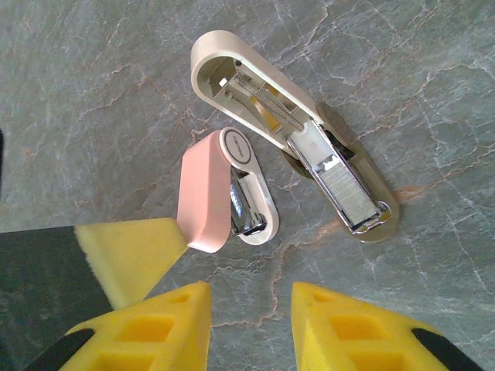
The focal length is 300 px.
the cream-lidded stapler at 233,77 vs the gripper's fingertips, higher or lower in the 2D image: higher
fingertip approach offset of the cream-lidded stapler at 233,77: 4 centimetres
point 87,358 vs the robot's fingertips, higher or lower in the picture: lower
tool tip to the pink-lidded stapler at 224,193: 6 centimetres
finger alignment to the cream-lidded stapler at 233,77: left 1 centimetre, up 6 centimetres
